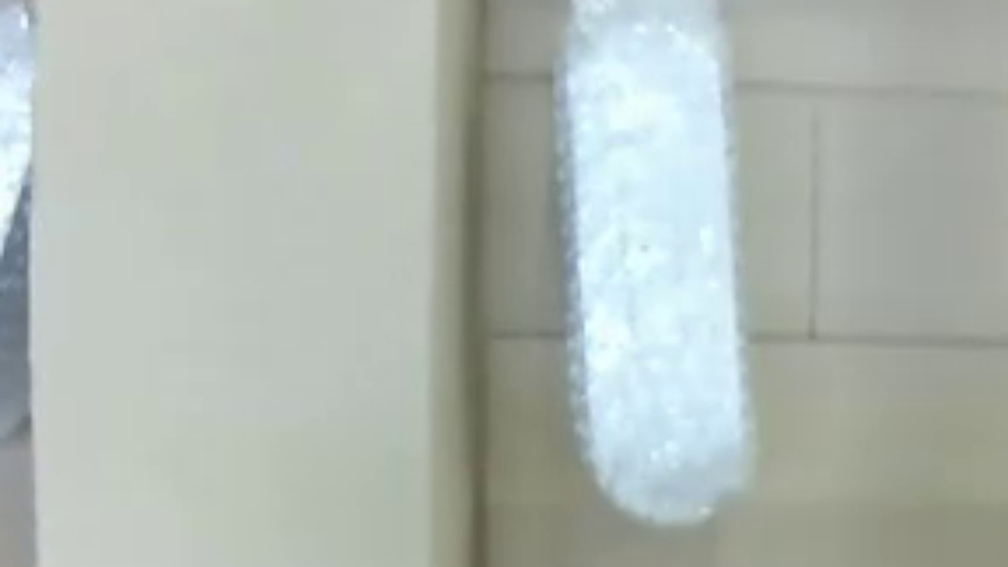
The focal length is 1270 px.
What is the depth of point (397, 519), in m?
0.36
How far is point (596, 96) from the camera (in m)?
0.38
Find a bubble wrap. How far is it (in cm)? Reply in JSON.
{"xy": [649, 197], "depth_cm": 37.9}
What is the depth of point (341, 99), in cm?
35.5
